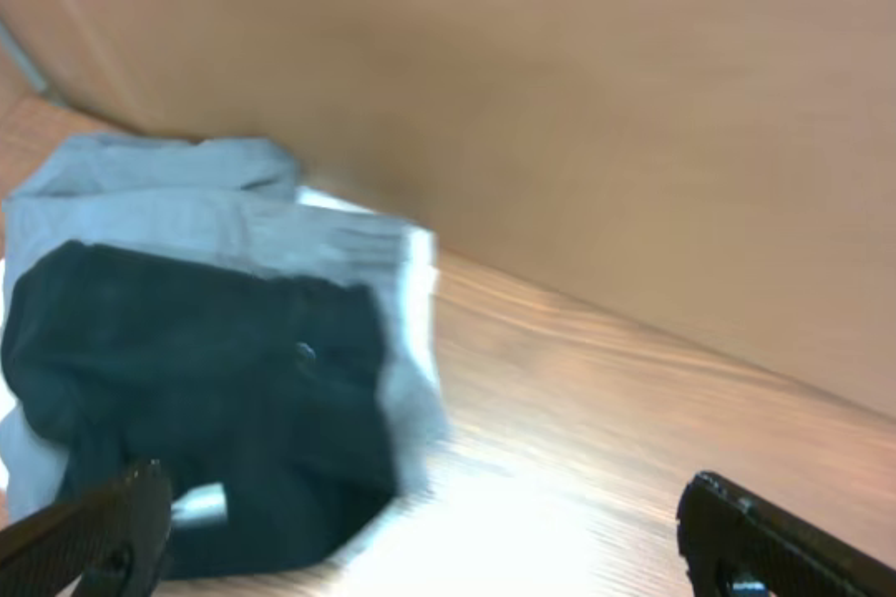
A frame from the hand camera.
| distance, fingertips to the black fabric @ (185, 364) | 24.2 cm. |
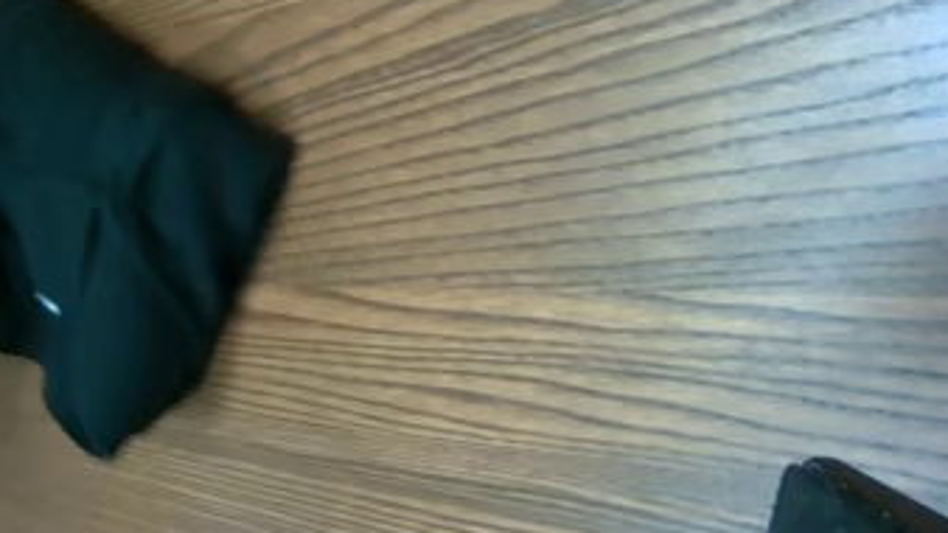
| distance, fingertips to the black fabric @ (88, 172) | 33.5 cm. |
